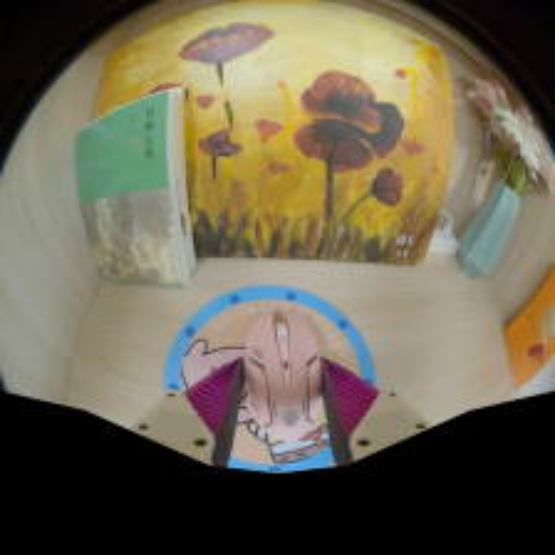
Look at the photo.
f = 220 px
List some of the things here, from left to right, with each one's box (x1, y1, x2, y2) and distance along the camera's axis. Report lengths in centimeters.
- green book: [74, 87, 196, 287]; 18.3 cm
- round blue mouse pad: [164, 285, 377, 473]; 22.0 cm

